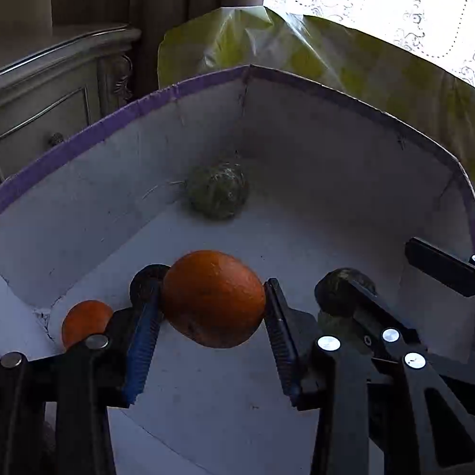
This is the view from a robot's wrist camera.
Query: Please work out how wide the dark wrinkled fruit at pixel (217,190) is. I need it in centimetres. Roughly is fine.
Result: About 6 centimetres
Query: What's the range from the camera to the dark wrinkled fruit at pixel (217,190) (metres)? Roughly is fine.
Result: About 0.27 metres
